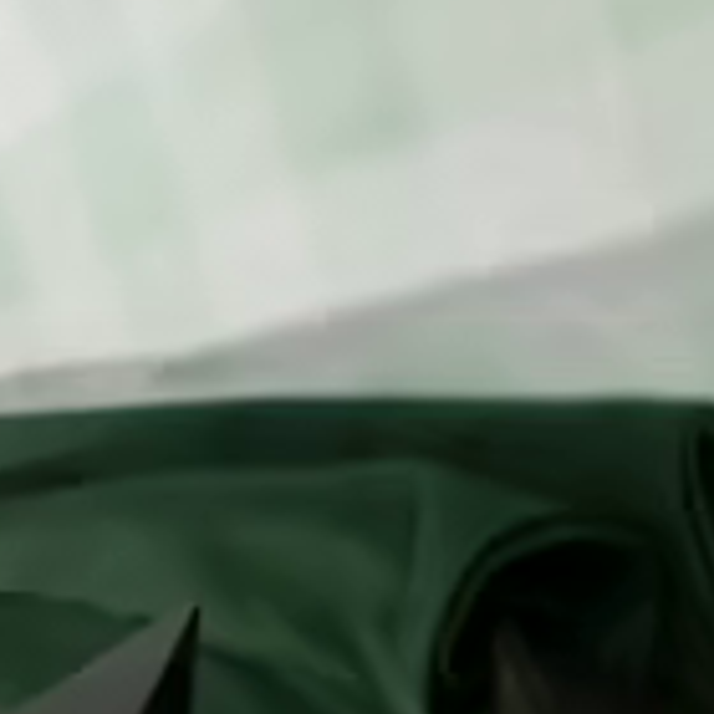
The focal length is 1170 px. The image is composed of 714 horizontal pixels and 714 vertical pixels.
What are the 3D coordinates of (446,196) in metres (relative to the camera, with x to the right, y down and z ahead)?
(0.016, -0.028, 0.209)

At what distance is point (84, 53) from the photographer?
27.5 cm

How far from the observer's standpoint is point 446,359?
22.1cm

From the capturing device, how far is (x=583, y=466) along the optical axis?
0.645 ft

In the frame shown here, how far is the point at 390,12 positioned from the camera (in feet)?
0.672

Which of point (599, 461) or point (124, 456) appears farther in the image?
point (124, 456)

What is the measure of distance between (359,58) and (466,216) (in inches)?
1.39

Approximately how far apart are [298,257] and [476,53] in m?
0.065

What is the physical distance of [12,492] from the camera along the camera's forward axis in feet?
1.089

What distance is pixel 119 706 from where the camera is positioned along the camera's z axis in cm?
14.7

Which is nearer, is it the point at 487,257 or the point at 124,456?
the point at 487,257

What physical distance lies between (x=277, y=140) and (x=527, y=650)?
115 mm

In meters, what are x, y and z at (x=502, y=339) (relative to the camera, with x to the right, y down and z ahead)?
(0.026, -0.003, 0.210)

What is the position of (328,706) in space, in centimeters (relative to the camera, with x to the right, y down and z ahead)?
(-0.6, 7.8, 25.8)

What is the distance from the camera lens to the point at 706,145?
0.171 metres

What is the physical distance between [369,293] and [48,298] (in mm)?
130

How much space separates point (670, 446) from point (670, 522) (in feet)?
0.040

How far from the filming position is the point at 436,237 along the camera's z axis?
0.214m

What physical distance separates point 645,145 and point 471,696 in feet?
0.334

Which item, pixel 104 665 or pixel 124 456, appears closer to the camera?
pixel 104 665

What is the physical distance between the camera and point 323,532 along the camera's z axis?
0.785 ft
